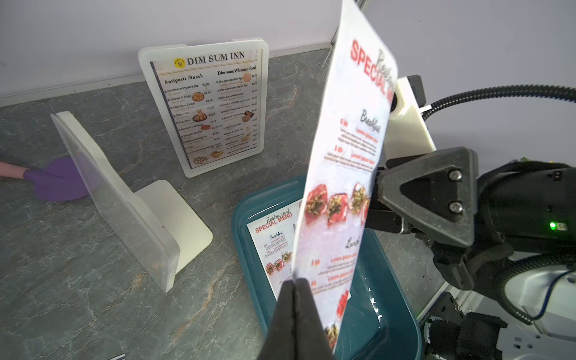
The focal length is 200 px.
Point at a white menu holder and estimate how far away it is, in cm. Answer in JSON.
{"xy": [160, 229], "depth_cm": 17.7}
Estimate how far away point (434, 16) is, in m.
0.506
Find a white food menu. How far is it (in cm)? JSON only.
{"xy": [207, 81], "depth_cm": 28.8}
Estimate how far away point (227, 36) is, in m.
0.511
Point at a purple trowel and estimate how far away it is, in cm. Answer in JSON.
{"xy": [58, 184], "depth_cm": 32.9}
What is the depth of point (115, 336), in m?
0.294
